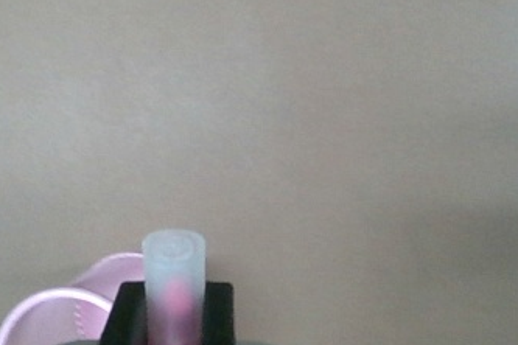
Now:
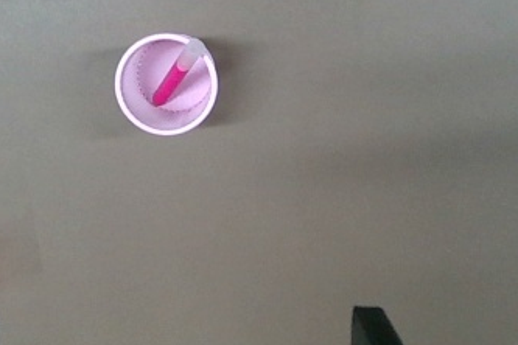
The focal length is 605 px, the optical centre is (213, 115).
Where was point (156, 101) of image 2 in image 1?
out of view
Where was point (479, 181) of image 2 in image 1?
out of view
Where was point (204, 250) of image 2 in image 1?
out of view
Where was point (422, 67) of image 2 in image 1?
out of view
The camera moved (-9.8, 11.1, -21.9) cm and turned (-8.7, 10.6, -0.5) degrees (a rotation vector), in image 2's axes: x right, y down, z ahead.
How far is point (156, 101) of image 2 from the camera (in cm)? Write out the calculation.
Match in image 1: out of view, so can't triangulate
Estimated depth ~ 61.5 cm
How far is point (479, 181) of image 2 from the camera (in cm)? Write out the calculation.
Match in image 1: out of view, so can't triangulate
Estimated depth ~ 63.5 cm
